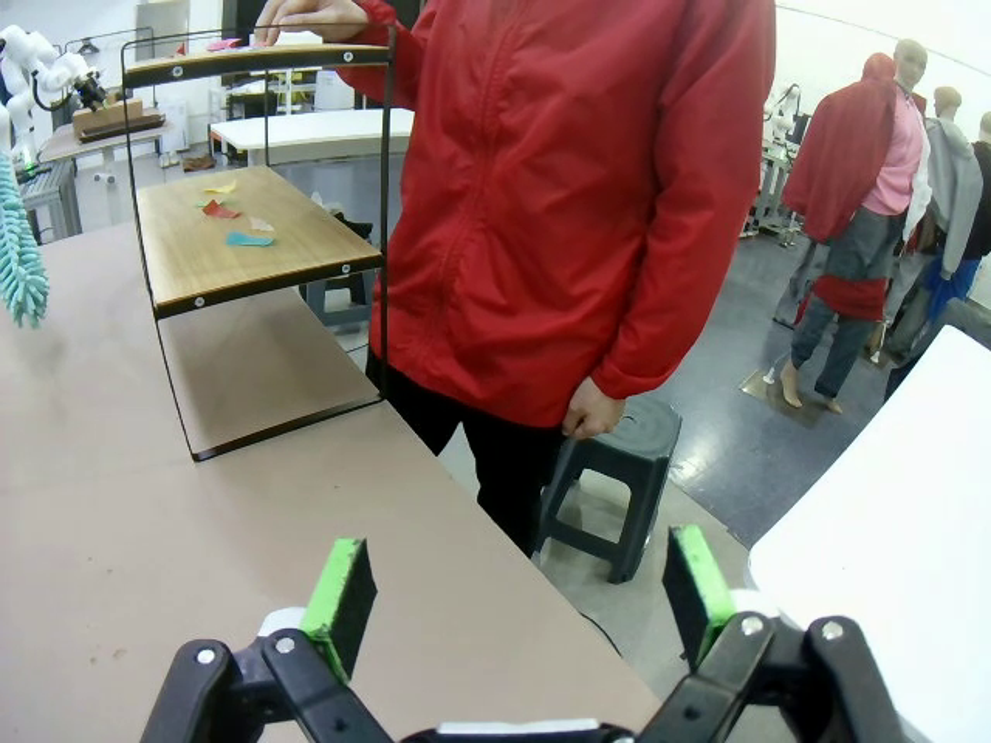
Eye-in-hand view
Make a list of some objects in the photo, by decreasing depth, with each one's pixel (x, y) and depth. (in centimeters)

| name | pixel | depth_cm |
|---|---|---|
| mannequin | [787, 311] | 284.6 |
| mannequin | [936, 260] | 228.3 |
| white table | [339, 133] | 172.0 |
| red jacket | [841, 157] | 168.7 |
| mannequin | [858, 181] | 167.6 |
| cardboard box | [85, 119] | 166.3 |
| white table | [64, 144] | 162.8 |
| dark gray plastic stool | [638, 451] | 123.4 |
| red jacket | [579, 178] | 48.8 |
| blue paper scrap | [234, 239] | 48.0 |
| white table | [894, 539] | 47.2 |
| white table | [120, 550] | 36.9 |

